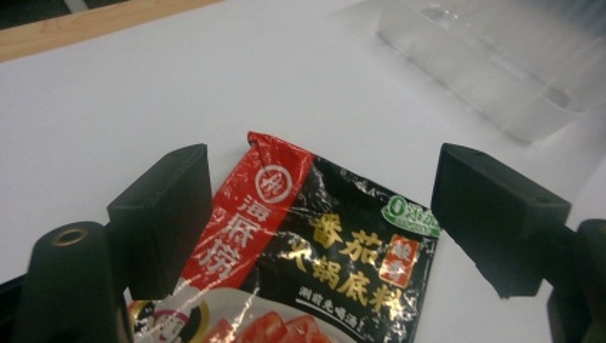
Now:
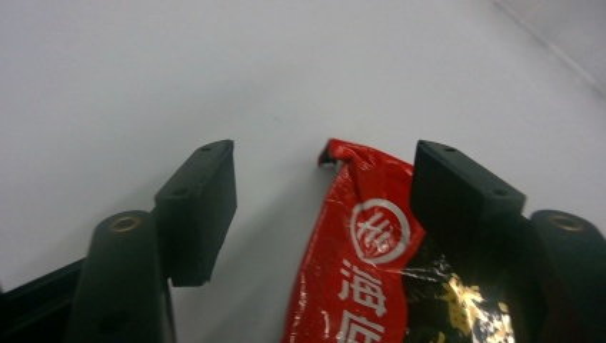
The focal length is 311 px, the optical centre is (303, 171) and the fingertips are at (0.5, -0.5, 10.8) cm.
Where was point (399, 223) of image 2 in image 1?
[287, 180]
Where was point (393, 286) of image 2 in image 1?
[278, 213]
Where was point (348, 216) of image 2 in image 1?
[254, 173]
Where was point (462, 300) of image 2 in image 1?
[328, 229]
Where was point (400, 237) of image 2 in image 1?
[286, 188]
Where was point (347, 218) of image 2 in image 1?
[253, 174]
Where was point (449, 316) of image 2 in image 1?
[314, 234]
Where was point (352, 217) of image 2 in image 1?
[257, 174]
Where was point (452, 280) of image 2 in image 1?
[323, 217]
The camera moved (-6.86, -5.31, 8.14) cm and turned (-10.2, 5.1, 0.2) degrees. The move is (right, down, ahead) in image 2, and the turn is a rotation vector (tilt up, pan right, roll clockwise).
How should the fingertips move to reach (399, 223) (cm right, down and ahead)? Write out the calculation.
Same point in image 1: (287, 180)
Lens distortion: small
Without the rotation = (287, 180) rotated by (10.2, -5.1, -0.2) degrees = (259, 124)
Shift in x = 259 - 399 = -140 px
Pixels from centre = 259 - 303 = -44 px
Depth = (focal length * move right - pixels from centre * move ahead) / shift = (311 * (-6.86) - (-44) * 8.14) / (-140) = (-2133.46 - (-358.16)) / (-140) = -1775.3 / (-140) = 12.7 cm
Right of the camera = (x - centre x) * depth / focal length = (399 - 303) * 12.7 / 311 = 3.9 cm
Down from the camera = (y - centre y) * depth / focal length = (223 - 171) * 12.7 / 311 = 2.1 cm
Offset = (right, down, depth) - fingertips = (3.9, 2.1, 12.7) - (0.5, -0.5, 10.8) = (3.4, 2.6, 1.9) cm
If I closed now, would that point be between the fingertips? no
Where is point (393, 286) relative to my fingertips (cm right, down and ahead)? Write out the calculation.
Same point in image 1: (278, 213)
Lens distortion: small
Without the rotation = (278, 213) rotated by (10.2, -5.1, -0.2) degrees = (250, 158)
Shift in x = 250 - 393 = -143 px
Pixels from centre = 250 - 303 = -53 px
Depth = (focal length * move right - pixels from centre * move ahead) / shift = (311 * (-6.86) - (-53) * 8.14) / (-143) = (-2133.46 - (-431.42)) / (-143) = -1702.04 / (-143) = 11.9 cm
Right of the camera = (x - centre x) * depth / focal length = (393 - 303) * 11.9 / 311 = 3.4 cm
Down from the camera = (y - centre y) * depth / focal length = (286 - 171) * 11.9 / 311 = 4.4 cm
Offset = (right, down, depth) - fingertips = (3.4, 4.4, 11.9) - (0.5, -0.5, 10.8) = (2.9, 4.9, 1.1) cm
If I closed now, would that point be between the fingertips? no
